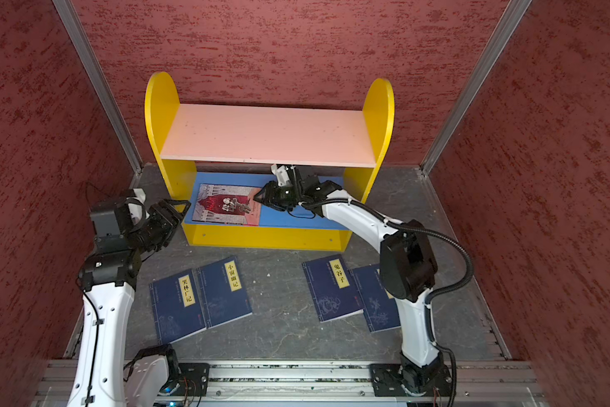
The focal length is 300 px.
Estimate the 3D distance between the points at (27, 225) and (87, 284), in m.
0.366
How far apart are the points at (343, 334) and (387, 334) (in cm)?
12.0
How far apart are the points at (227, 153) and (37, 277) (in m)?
0.554
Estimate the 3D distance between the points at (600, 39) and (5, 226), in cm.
129.4
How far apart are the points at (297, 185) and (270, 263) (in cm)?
33.3
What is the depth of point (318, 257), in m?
0.979
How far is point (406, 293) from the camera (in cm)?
54.6
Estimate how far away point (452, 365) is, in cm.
72.1
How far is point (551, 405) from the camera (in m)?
0.725
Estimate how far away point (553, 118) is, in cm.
71.7
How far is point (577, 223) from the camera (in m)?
0.660
